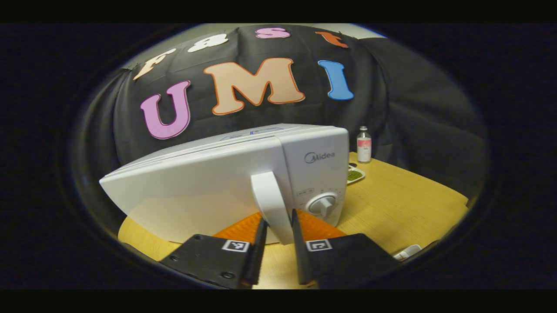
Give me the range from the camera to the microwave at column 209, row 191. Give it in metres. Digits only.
0.119
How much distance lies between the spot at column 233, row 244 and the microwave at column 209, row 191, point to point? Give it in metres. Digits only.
0.072
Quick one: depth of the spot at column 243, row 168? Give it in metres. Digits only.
0.119
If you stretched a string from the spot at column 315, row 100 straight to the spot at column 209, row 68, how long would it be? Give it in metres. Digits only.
0.466
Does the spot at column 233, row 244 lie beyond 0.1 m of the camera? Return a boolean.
False
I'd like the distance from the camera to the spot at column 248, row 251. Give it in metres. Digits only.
0.061
